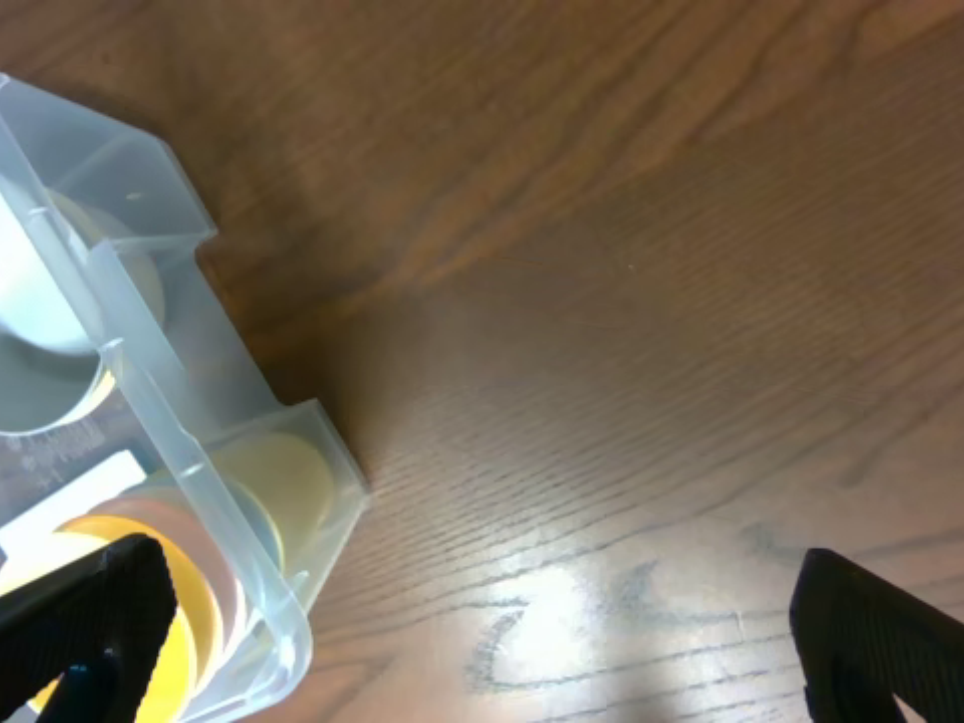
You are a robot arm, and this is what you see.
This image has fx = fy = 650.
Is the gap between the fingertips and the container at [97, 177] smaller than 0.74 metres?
yes

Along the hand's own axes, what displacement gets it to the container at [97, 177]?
left by 0.179 metres, up by 0.022 metres, forward by 0.240 metres

